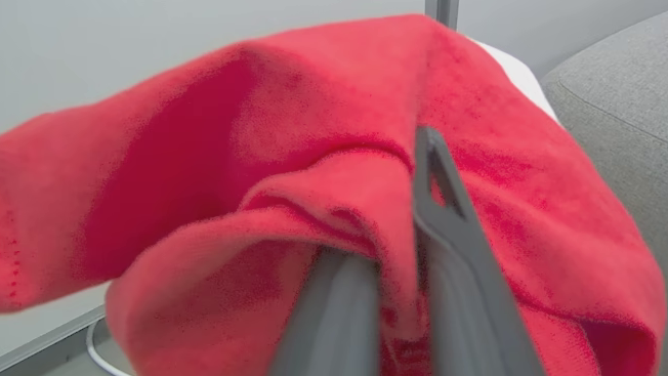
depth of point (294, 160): 9 cm
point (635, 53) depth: 47 cm
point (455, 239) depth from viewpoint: 7 cm
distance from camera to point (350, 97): 9 cm
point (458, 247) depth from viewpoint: 7 cm
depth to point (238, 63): 10 cm
